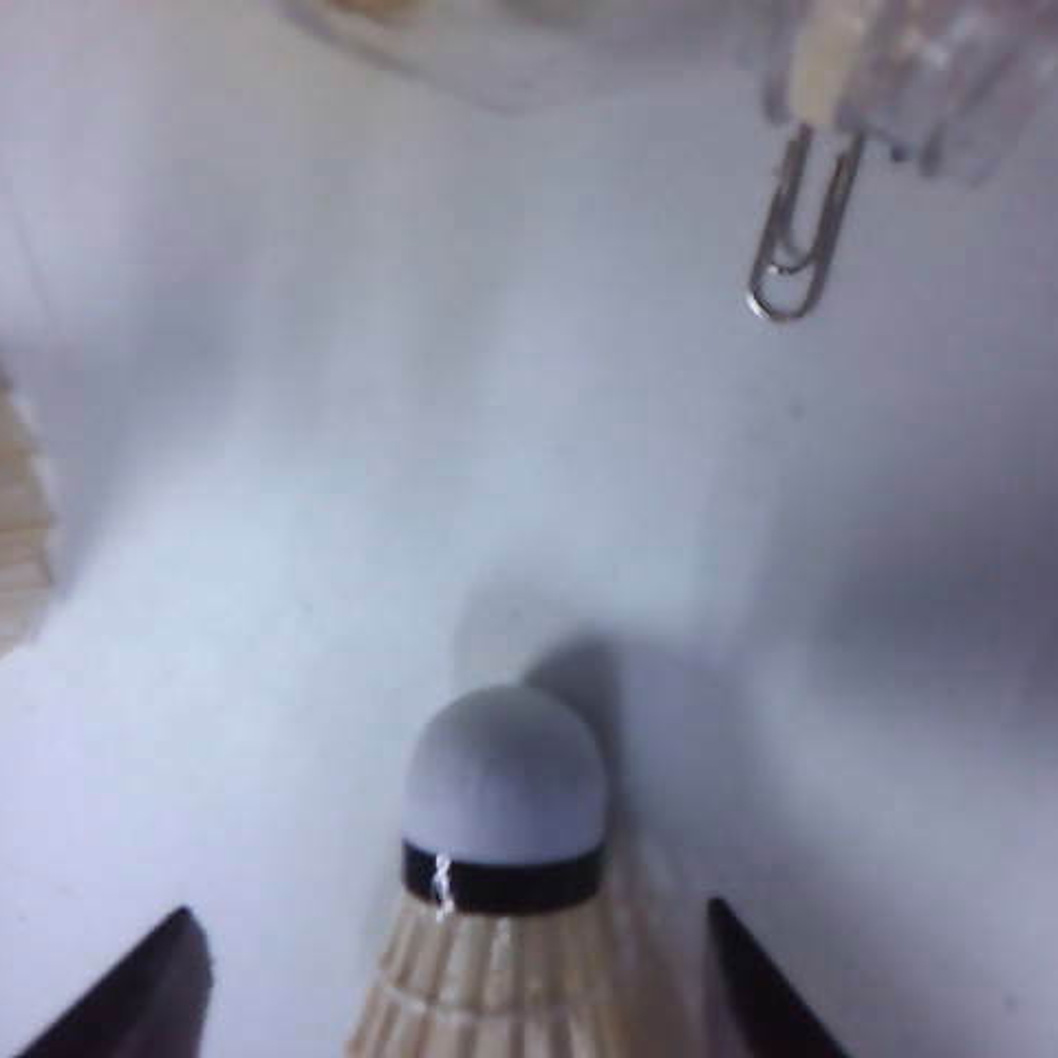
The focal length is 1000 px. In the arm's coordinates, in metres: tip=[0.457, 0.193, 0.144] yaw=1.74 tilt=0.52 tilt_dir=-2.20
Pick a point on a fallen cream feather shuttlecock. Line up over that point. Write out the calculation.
Fallen cream feather shuttlecock: pixel (501, 884)
Spot straight below the gripper: (593, 770)
Offset right in the image ≈ -0.007 m
Offset up in the image ≈ -0.012 m
Image right, in the arm's axes = (cos(yaw), sin(yaw)) = (cos(1.74), sin(1.74)) = (-0.168, 0.986)
Image up, in the arm's axes = (-sin(yaw), cos(yaw)) = (-0.986, -0.168)
Move = offset right × image right + offset up × image up = -0.007 × (-0.168, 0.986) + (-0.012) × (-0.986, -0.168) = (0.013, -0.005) m
Goal = tip + move = (0.457, 0.193) + (0.013, -0.005) = (0.470, 0.188) m
Distance to move = √(0.013² + (-0.005)²) = 0.014 m
Lined up before moving (within 0.02 m)? 0.014 < 0.02, so yes
